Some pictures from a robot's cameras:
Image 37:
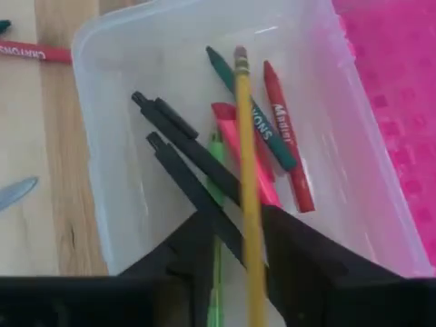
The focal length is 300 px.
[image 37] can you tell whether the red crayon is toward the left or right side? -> right
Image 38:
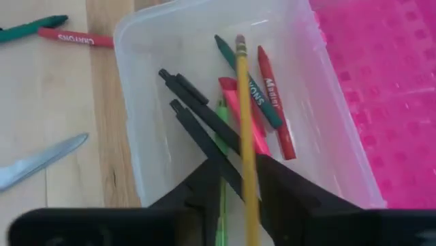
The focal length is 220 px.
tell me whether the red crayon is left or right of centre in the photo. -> right
